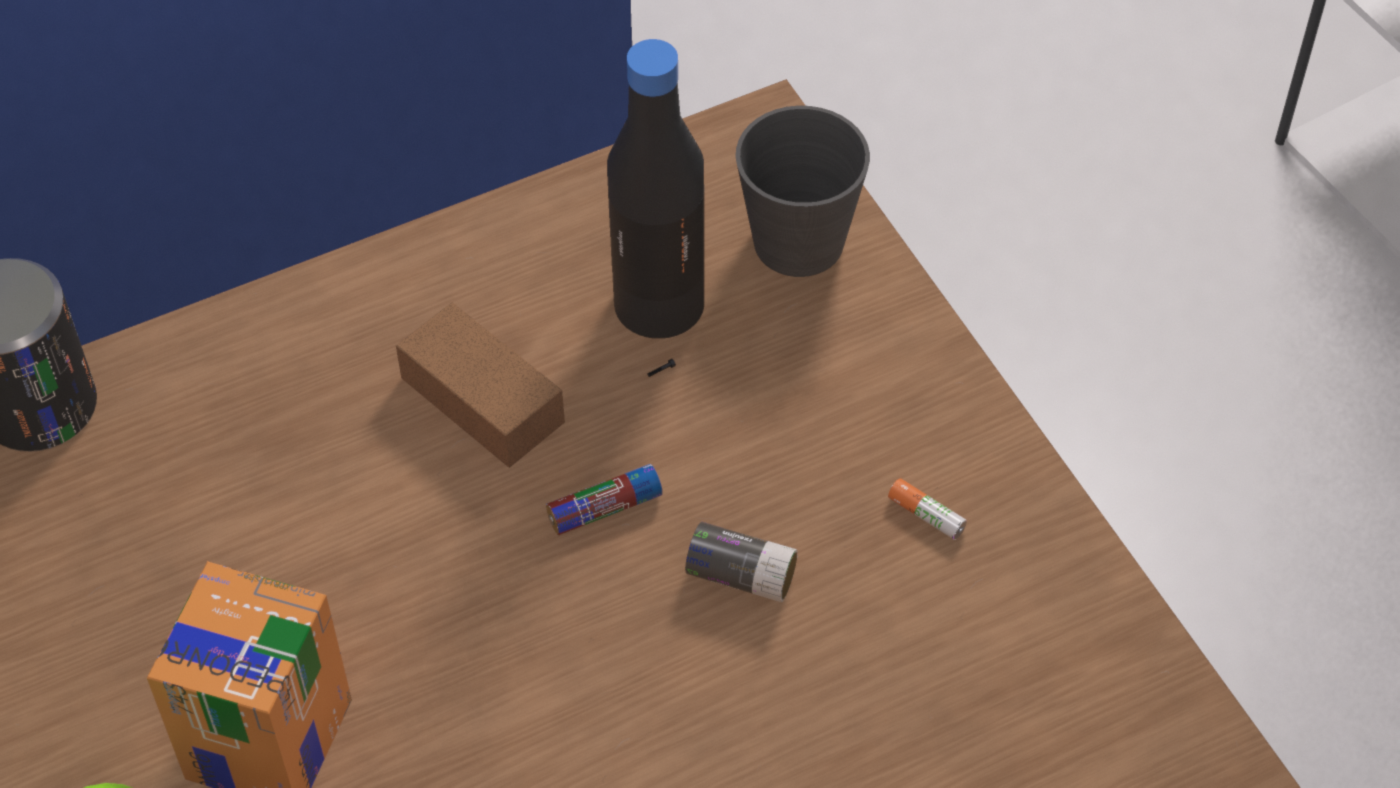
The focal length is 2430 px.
estimated depth of the box located at (251, 682): 1.30 m
distance from the box located at (251, 682) to the bottle located at (656, 202): 0.39 m
distance the surface at (636, 311) to the surface at (558, 326): 0.06 m
depth of the battery located at (927, 509): 1.49 m
the bottle located at (656, 202) range from camera: 1.48 m
the surface at (982, 559) depth from viewpoint: 1.48 m
sensor-to-surface at (558, 326) distance: 1.59 m
the surface at (441, 340) distance from lens: 1.54 m
